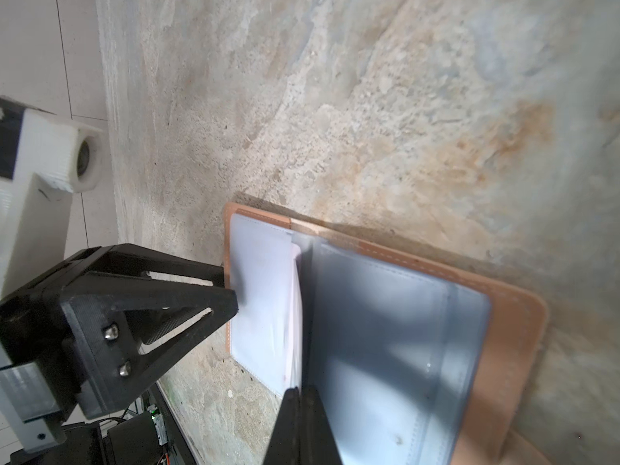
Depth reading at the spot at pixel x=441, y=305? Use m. 0.088 m.
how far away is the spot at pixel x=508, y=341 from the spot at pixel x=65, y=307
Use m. 0.179 m.
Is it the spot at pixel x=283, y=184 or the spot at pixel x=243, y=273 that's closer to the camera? The spot at pixel x=283, y=184.
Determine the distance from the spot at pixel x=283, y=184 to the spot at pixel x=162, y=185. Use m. 0.205 m.
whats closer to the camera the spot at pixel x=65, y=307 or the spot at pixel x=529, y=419 The spot at pixel x=529, y=419.
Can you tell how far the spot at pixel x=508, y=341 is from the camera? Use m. 0.078 m.
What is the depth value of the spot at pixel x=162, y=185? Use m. 0.289 m.
